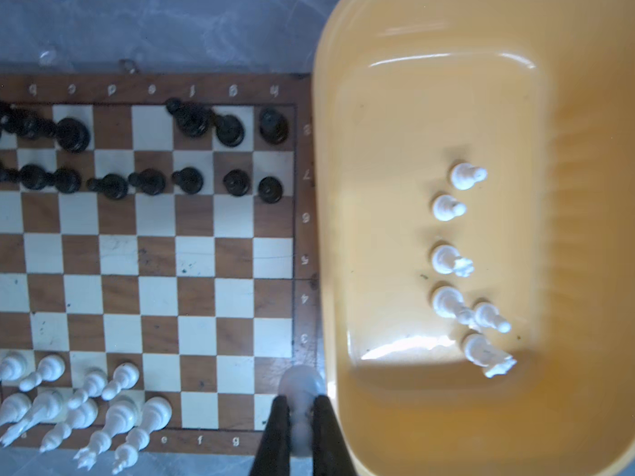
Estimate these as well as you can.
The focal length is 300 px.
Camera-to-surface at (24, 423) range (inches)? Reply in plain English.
The range from the camera to the surface at (24, 423) is 7.0 inches.
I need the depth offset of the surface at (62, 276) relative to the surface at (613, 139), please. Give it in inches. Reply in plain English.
Depth-wise, the surface at (62, 276) exceeds the surface at (613, 139) by 1.0 inches.
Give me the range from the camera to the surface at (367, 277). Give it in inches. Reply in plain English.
The scene depth at the surface at (367, 277) is 8.4 inches.
